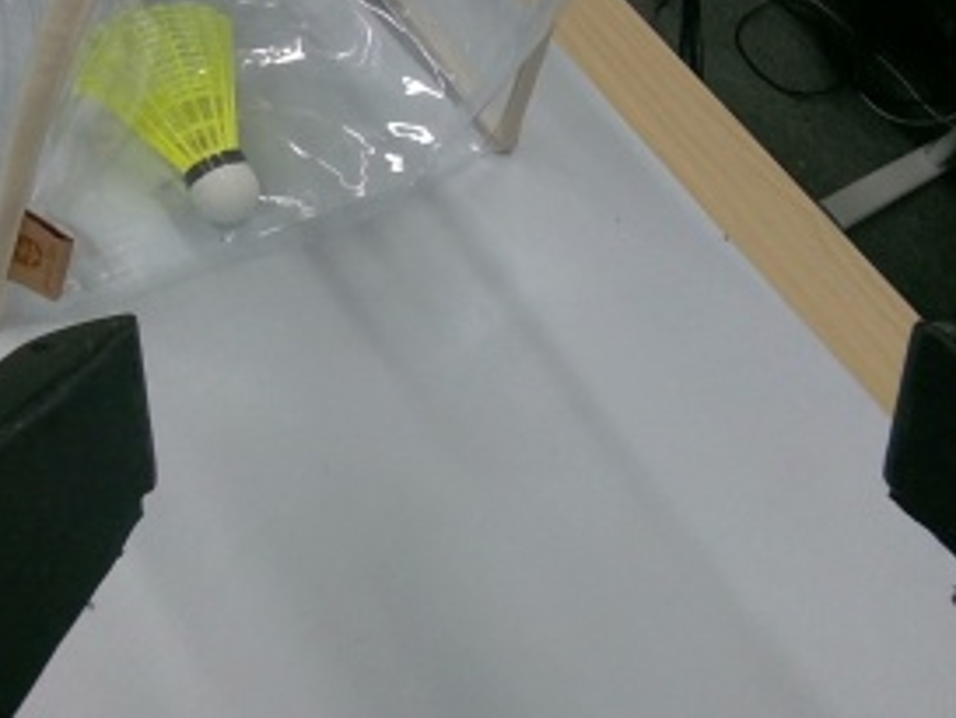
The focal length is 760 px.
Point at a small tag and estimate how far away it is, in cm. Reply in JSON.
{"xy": [43, 246], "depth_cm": 24.8}
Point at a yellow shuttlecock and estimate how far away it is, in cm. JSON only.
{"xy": [159, 57], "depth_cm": 29.7}
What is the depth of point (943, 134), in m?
1.534
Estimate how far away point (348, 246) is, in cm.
32.9
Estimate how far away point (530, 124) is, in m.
0.395
